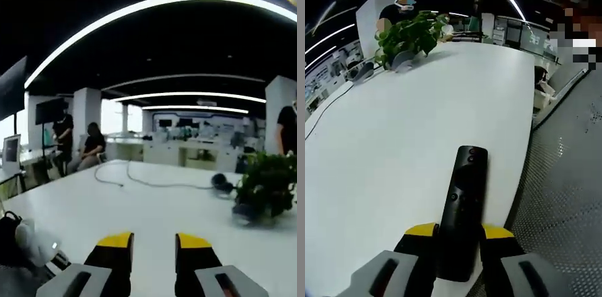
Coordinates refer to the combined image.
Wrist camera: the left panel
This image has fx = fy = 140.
[request] the depth at the plant at 270,188? Tell me briefly.
[reply] 38 centimetres, roughly.
[request] For this photo, is point 46,172 or point 88,94 closer to the camera? Tell me briefly.
[reply] Pretty sure it's point 46,172.
[request] Point 50,108 is how far from the camera? Tell me briefly.
[reply] 164 centimetres, roughly.
[request] Compared with point 113,139, is point 148,228 farther from the camera?
[reply] no
[request] So how far away from us is point 177,80 in this picture? Tell me briefly.
[reply] Roughly 384 centimetres.
